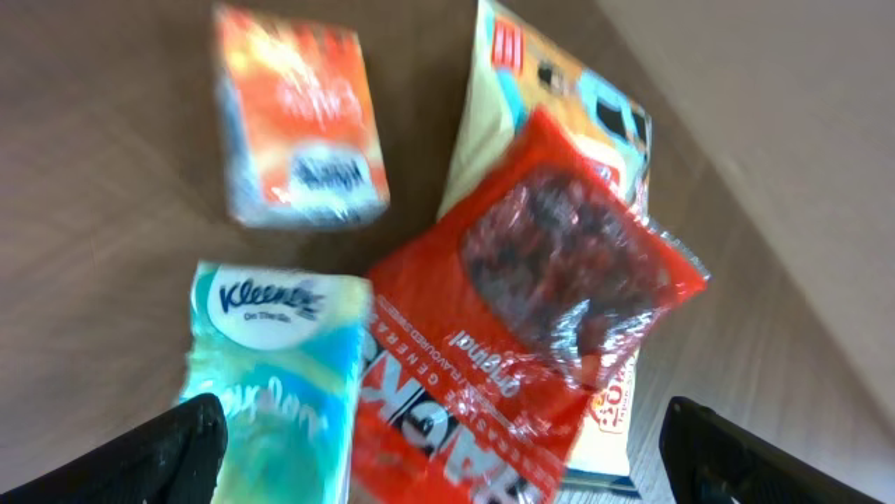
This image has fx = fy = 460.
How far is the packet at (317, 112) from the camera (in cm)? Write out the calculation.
Physical span ≈ 5.5 cm
Opposite edges: (222, 123), (371, 107)
Span in the image = sqrt((371 - 222)^2 + (123 - 107)^2) = 150 px
Depth = focal length * physical span / span in the image = 460 * 5.5 / 150 = 16.9 cm
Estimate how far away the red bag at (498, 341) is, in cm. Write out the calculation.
Physical span ≈ 9.0 cm
Opposite edges: (403, 247), (579, 421)
Span in the image = sqrt((579 - 403)^2 + (421 - 247)^2) = 247 px
Depth = focal length * physical span / span in the image = 460 * 9.0 / 247 = 16.8 cm
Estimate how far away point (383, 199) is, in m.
0.176
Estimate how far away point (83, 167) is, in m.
0.151
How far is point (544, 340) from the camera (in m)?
0.165
